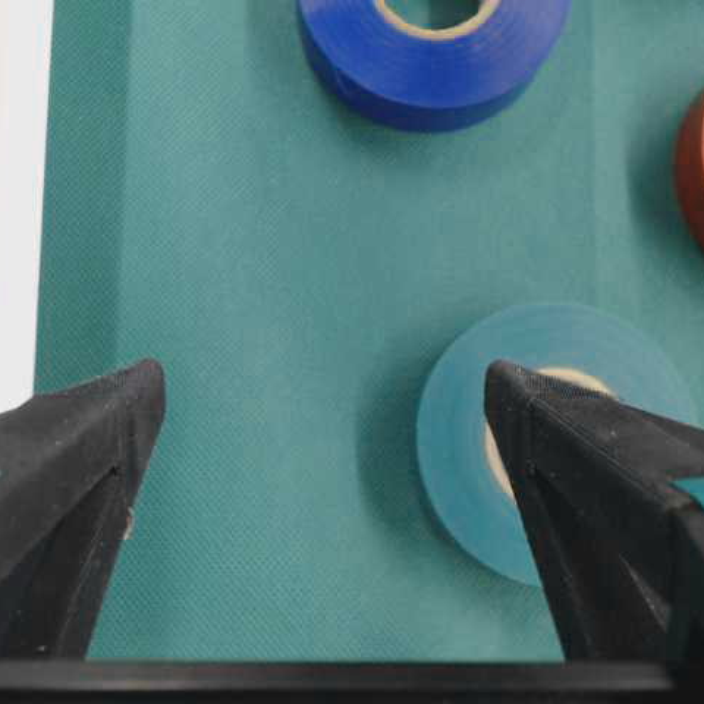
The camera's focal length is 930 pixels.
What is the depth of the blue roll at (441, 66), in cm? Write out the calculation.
Physical size ≈ 6.1 cm
Endpoints: (313, 66), (540, 66)
Apparent size = 540 - 313 = 227 px
Depth = focal length * physical size / apparent size = 930 * 6.1 / 227 = 25.0 cm
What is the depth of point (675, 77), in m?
0.27
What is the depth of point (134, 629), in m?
0.23
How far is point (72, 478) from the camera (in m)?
0.12
